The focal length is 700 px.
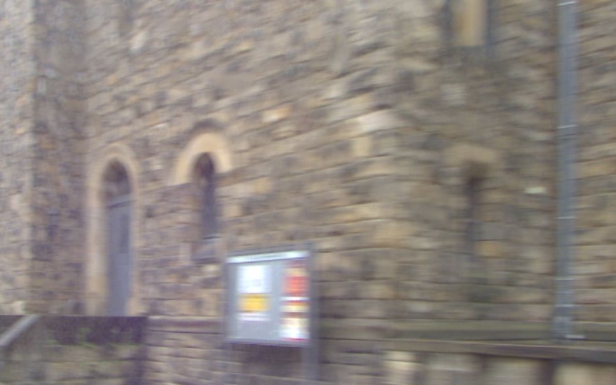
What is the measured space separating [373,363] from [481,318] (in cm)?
173

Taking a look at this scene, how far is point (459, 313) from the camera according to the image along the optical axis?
796 cm

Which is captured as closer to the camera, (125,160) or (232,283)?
(232,283)

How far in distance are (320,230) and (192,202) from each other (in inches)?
102

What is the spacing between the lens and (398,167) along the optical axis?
7471mm

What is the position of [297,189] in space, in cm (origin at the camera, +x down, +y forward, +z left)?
(-2, 823, 13)

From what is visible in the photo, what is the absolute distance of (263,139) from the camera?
8735 mm

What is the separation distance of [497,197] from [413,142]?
1689 mm

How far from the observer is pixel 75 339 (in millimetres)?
9166

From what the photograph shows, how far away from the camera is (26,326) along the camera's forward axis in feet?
28.9

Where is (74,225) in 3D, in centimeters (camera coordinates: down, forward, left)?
(51, 1183, 405)

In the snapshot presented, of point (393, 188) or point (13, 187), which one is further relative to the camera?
point (13, 187)

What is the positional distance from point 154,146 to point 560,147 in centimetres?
544

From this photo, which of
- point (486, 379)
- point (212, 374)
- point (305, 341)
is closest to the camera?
point (486, 379)

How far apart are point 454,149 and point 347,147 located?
121 centimetres

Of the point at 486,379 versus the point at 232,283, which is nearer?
the point at 486,379

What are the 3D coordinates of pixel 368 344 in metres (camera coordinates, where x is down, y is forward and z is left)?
(1.45, 7.09, -0.60)

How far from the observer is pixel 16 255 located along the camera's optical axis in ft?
37.8

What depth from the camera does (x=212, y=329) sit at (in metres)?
8.95

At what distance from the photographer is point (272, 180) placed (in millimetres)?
8514

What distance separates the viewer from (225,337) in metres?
8.65

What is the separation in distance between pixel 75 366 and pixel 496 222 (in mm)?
5655

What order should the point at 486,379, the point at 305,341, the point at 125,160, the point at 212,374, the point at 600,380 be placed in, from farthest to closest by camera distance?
the point at 125,160, the point at 212,374, the point at 305,341, the point at 486,379, the point at 600,380
